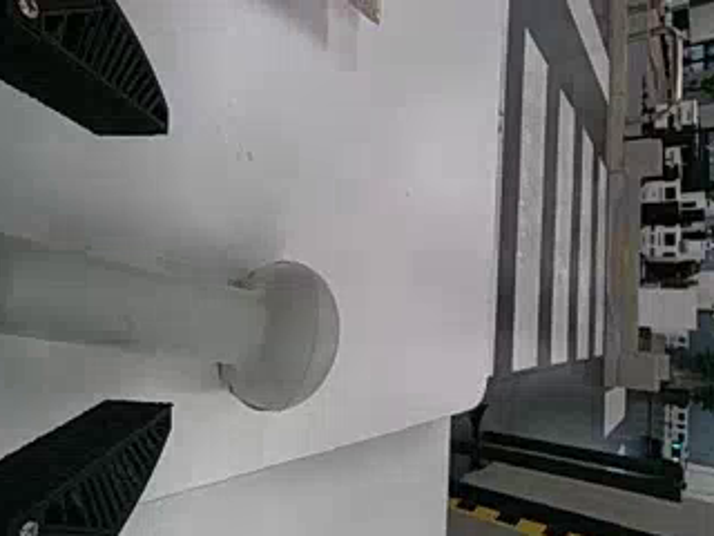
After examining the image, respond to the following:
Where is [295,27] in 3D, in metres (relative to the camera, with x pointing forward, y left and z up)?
(0.296, 0.038, 0.148)

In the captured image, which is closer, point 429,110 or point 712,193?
point 429,110

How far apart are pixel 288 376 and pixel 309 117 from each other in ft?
0.565

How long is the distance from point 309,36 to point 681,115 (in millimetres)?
9638

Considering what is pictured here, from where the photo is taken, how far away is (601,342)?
5596 millimetres

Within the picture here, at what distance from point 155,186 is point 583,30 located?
5499mm

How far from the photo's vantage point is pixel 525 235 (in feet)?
10.548

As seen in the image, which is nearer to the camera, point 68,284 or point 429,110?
point 68,284

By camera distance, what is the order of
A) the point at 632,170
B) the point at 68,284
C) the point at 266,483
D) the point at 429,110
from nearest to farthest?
the point at 68,284 < the point at 266,483 < the point at 429,110 < the point at 632,170

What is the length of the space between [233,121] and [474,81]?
1.148 feet

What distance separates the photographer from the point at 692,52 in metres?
12.590

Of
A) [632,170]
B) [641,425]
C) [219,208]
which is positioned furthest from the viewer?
[641,425]

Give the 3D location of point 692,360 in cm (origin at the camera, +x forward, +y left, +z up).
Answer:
(1257.7, -869.5, -240.4)

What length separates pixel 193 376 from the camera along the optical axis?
9.49 inches

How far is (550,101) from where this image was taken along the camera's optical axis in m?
3.685

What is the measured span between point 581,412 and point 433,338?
195.22 inches

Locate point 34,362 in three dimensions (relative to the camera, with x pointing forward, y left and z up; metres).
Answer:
(0.183, 0.124, -0.036)

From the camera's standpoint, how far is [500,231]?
2.812 meters

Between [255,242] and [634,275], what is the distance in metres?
7.689

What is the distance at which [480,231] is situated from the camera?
54.0 centimetres

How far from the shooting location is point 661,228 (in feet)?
25.894

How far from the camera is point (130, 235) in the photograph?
21.2cm

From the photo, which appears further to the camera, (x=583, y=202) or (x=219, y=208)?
(x=583, y=202)
